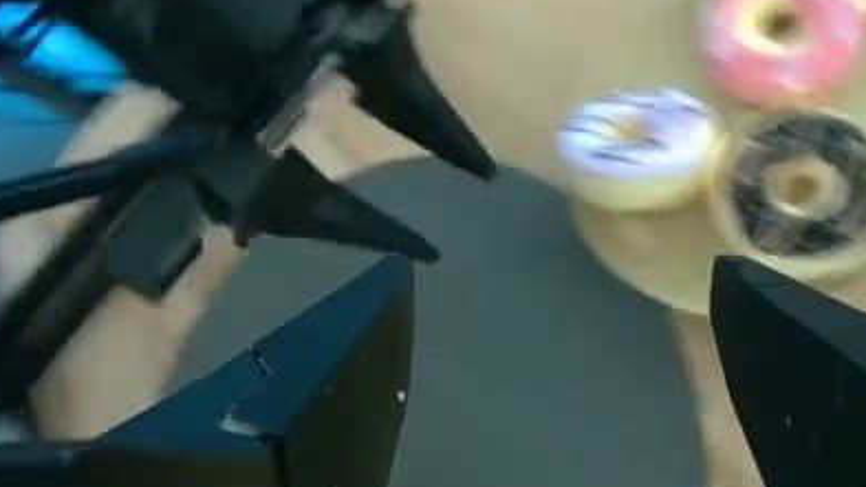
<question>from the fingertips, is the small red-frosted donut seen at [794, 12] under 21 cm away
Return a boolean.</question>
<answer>false</answer>
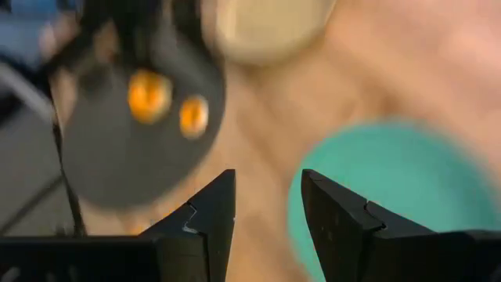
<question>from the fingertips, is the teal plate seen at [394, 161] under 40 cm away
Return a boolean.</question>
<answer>true</answer>
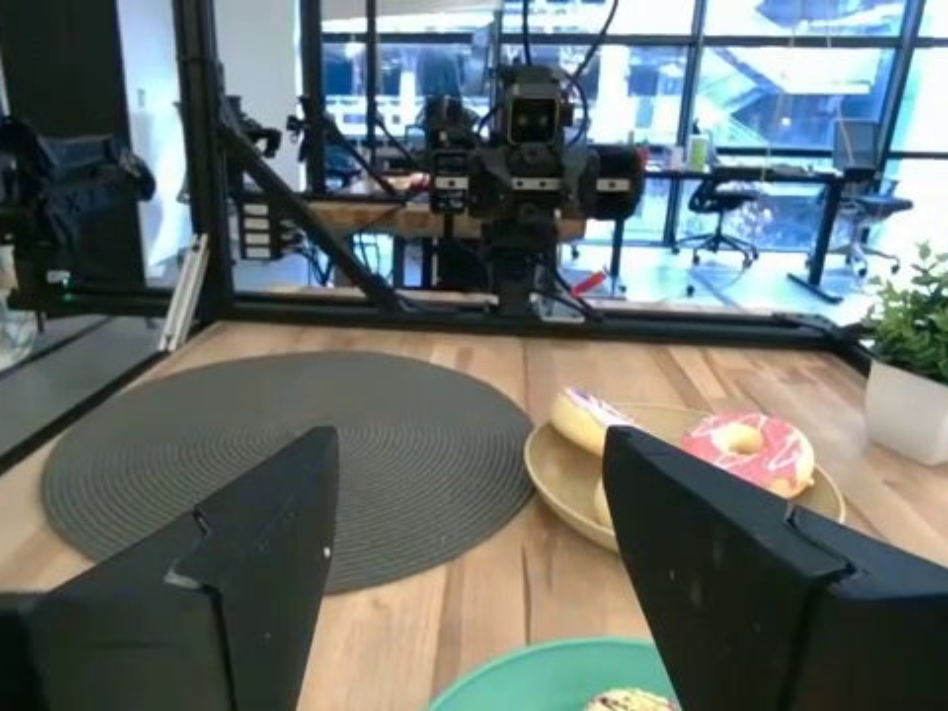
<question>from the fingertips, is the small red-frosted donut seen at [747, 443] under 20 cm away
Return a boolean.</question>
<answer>false</answer>
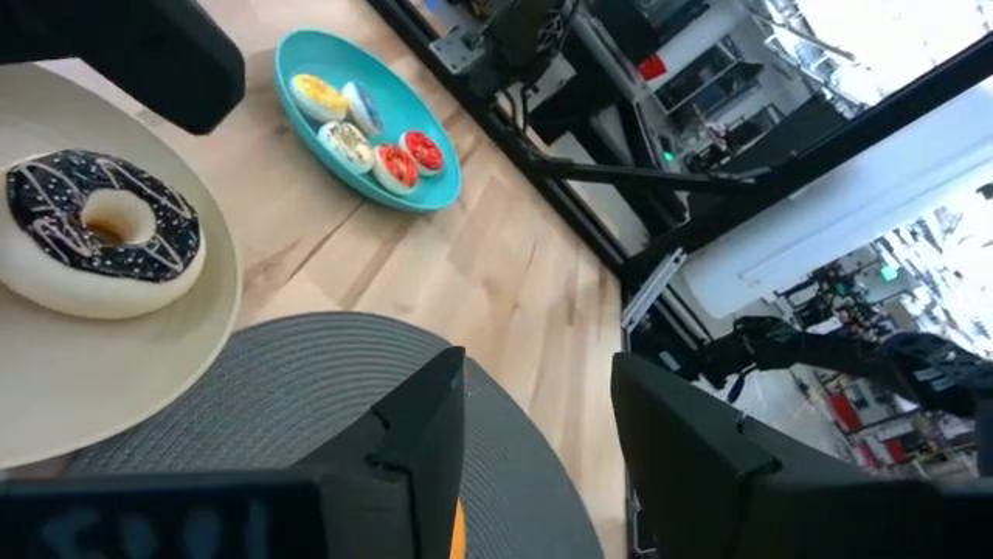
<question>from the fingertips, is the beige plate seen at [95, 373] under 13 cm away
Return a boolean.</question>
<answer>false</answer>
